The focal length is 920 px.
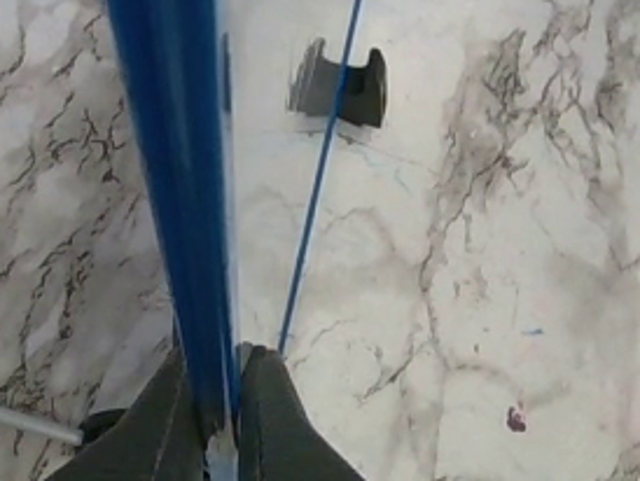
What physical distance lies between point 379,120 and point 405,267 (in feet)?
0.182

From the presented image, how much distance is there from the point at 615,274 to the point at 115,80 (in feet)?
0.707

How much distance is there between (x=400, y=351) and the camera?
0.326m

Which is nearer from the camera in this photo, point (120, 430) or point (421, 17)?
point (120, 430)

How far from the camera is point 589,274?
0.376 m

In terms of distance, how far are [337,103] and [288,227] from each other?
0.055 m

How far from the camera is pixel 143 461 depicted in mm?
95

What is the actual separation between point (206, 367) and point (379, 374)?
0.216 m

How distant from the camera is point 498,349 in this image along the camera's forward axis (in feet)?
1.131

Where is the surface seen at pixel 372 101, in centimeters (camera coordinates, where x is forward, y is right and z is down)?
(33.7, 1.9, -5.0)

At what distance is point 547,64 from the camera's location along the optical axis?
1.320 ft

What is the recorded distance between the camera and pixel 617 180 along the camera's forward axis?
0.399m

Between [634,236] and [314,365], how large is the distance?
0.541ft

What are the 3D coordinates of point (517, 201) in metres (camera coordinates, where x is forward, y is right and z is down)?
(0.371, 0.078, -0.015)

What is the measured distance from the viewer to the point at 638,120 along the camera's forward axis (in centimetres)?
41.7

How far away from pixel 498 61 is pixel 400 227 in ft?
0.316

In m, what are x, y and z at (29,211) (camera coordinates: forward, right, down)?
(0.281, -0.091, -0.009)

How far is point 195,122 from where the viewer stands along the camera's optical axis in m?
0.073

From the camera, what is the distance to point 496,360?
13.50 inches
